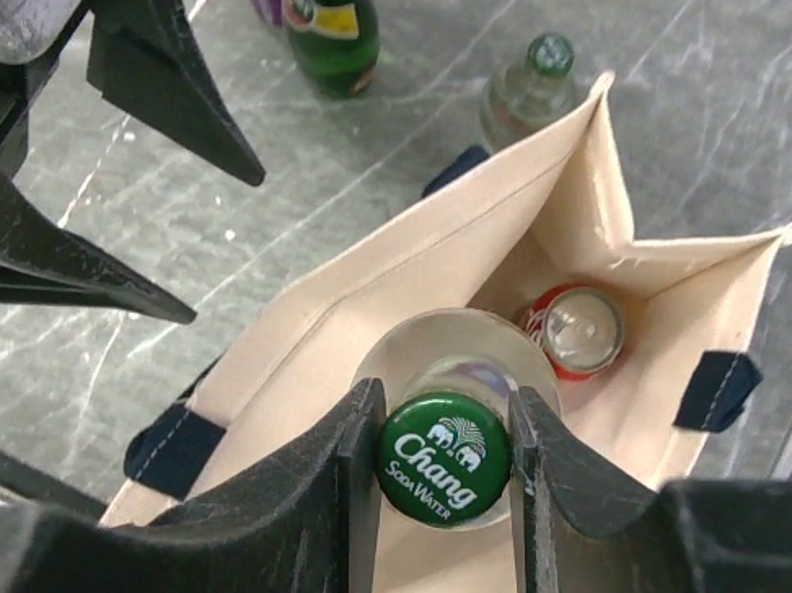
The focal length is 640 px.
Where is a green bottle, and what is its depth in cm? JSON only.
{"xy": [330, 26], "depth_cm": 41.8}
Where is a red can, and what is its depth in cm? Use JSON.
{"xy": [577, 331], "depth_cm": 41.1}
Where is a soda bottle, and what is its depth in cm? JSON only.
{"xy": [445, 456], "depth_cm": 12.5}
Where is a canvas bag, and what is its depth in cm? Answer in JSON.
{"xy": [434, 254], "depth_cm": 31.2}
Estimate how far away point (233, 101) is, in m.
0.517
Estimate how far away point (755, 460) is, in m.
0.535
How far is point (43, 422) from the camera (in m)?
0.479
